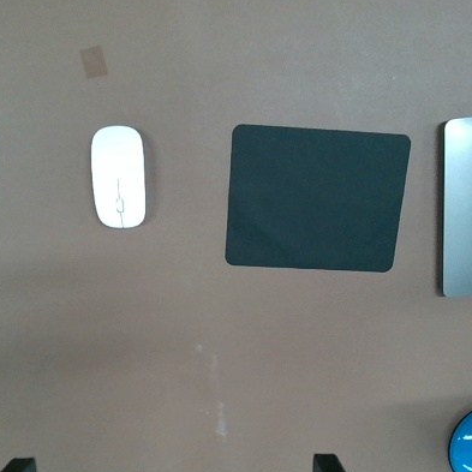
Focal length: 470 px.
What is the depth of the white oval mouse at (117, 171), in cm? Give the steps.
Actual size ≈ 11.2 cm
Opposite edges: (116, 126), (120, 227)
Size in pixels = √((120 − 116)² + (227 − 126)²) = 101 px
Distance from the camera = focal length × actual size ÷ size in pixels = 470 × 11.2 ÷ 101 = 52.1 cm
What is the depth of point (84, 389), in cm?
60.1
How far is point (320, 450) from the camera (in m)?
0.64
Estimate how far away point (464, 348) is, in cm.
60.6
